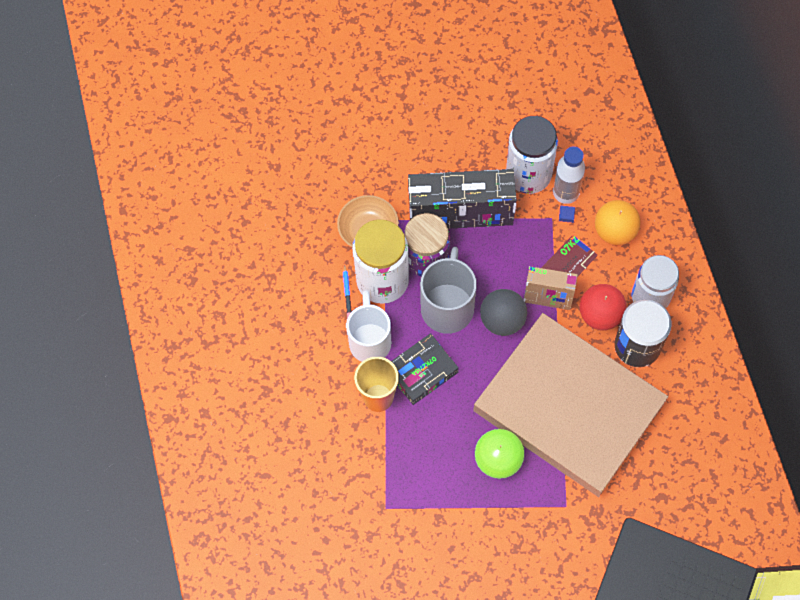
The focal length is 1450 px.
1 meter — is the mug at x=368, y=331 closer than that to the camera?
Nope
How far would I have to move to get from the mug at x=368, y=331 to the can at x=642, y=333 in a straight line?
roughly 0.43 meters
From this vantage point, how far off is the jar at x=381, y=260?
Roughly 2.18 meters from the viewpoint.
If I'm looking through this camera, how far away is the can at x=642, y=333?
Roughly 2.17 meters from the viewpoint.
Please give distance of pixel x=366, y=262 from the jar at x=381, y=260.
0.02 meters or so.
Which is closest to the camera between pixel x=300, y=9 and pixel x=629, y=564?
Pixel x=629, y=564 is closer.
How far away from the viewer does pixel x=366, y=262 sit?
I'd say 2.18 meters.
